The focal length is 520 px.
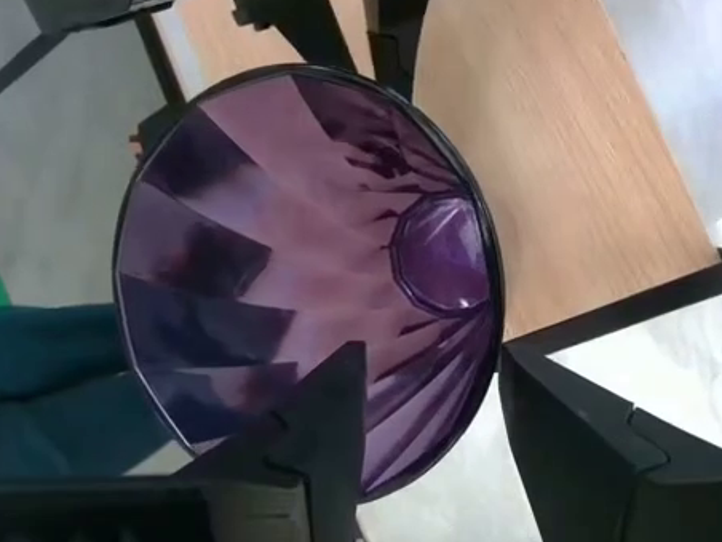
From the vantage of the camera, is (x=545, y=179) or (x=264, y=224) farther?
(x=545, y=179)

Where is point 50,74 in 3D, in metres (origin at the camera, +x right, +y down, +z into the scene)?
(-0.949, -0.602, 1.656)

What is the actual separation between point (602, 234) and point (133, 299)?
15.7cm

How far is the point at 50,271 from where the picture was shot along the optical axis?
174.9cm

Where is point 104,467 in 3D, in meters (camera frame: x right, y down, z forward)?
(-0.393, 0.303, 0.818)

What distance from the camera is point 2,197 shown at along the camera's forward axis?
1.805 metres

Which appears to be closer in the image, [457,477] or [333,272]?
[333,272]

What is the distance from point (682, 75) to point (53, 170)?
1.809m

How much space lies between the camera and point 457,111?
0.224 meters

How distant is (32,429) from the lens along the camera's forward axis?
770 millimetres

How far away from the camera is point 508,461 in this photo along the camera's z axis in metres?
0.398

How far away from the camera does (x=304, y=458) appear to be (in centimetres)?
6.3

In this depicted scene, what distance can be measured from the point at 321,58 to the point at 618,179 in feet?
0.371

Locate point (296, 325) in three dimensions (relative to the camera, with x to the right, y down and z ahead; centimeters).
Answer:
(-1.8, 1.5, 14.7)

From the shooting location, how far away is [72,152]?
1.653m

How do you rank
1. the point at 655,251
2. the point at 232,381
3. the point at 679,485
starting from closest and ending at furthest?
the point at 679,485, the point at 232,381, the point at 655,251

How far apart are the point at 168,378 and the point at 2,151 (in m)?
2.036

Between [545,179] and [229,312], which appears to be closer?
[229,312]

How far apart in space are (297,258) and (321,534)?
0.088 meters

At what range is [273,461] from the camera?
0.062m

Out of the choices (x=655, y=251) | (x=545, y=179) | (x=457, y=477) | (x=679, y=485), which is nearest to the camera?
(x=679, y=485)

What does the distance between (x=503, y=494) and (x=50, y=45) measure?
1.851 meters

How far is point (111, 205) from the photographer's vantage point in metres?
1.610
